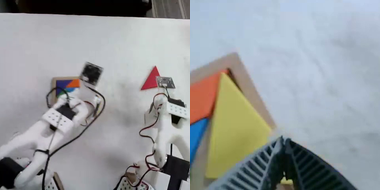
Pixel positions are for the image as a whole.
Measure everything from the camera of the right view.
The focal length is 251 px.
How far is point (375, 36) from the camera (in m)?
0.22
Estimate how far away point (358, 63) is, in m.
0.21
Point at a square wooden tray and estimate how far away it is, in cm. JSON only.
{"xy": [250, 86], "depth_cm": 20.0}
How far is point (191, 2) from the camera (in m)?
0.23
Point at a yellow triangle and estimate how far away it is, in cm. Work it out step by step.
Position in the image: (233, 126)
Opposite edges: (211, 125), (270, 133)
Apparent size = sqrt((270 - 211)^2 + (133 - 125)^2) = 60 px
Actual size: about 4.4 cm
Depth = focal length * actual size / apparent size = 251 * 4.4 / 60 = 18.4 cm
